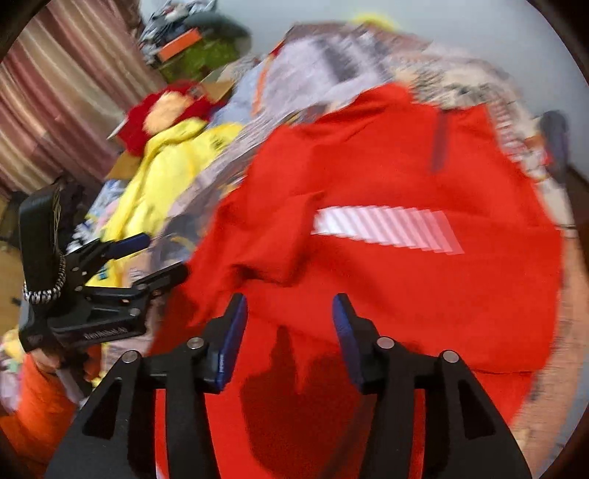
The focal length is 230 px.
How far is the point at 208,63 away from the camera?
107.5 cm

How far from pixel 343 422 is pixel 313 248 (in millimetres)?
150

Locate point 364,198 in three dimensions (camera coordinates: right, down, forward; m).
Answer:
(0.080, -0.048, 0.222)

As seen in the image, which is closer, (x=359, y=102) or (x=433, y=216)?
(x=433, y=216)

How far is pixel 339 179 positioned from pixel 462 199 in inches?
5.73

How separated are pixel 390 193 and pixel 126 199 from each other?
0.437m

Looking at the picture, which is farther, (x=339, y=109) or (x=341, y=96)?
(x=341, y=96)

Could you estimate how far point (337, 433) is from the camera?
11.8cm

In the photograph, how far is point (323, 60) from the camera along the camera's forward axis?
39.4 cm

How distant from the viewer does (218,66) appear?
115.0 cm

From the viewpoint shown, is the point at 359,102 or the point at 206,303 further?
the point at 359,102

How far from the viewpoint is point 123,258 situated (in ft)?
0.998

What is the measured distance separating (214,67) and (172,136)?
1.210 m

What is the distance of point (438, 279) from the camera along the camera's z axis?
169 mm

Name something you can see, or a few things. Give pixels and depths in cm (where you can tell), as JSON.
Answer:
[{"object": "curtain", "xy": [55, 92]}, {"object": "orange sleeve", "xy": [37, 416]}, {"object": "red garment", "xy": [387, 295], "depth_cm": 17.5}]

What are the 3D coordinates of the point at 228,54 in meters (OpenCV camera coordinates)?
(-0.426, -1.373, 1.171)

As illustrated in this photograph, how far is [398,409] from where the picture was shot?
0.044 m

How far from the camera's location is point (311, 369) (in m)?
0.156
